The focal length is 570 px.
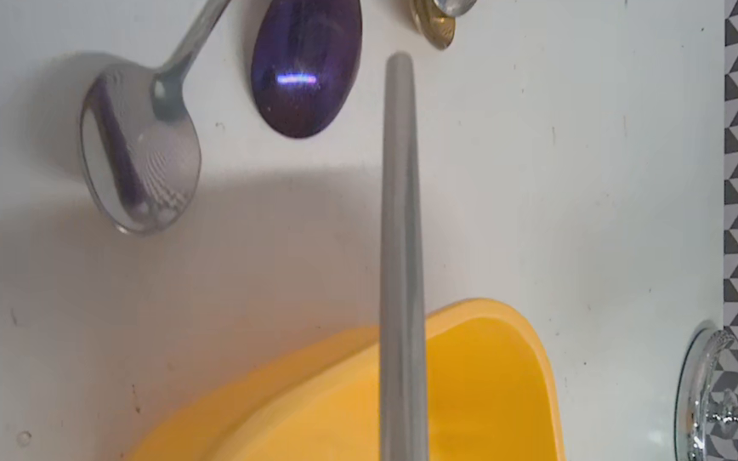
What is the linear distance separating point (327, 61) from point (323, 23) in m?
0.012

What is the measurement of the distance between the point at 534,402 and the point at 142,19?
0.612 feet

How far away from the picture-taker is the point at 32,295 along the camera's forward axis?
0.158 m

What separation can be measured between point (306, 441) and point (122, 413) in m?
0.074

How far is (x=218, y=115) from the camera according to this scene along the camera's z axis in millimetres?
207

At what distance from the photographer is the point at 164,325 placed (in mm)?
183

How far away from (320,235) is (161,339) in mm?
78

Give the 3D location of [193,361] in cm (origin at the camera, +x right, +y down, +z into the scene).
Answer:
(-5.8, 4.2, 18.8)

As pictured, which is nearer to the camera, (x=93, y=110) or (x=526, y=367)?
(x=93, y=110)

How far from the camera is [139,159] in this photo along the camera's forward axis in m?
0.181

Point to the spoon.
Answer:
(400, 313)

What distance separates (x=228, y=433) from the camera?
0.133 meters

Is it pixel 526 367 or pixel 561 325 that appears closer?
pixel 526 367

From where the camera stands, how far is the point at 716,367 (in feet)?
1.777

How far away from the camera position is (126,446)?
16.9 centimetres

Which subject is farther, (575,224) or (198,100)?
(575,224)

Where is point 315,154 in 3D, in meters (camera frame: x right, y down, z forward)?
(-0.021, -0.026, 0.237)

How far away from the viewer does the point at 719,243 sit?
1.998ft
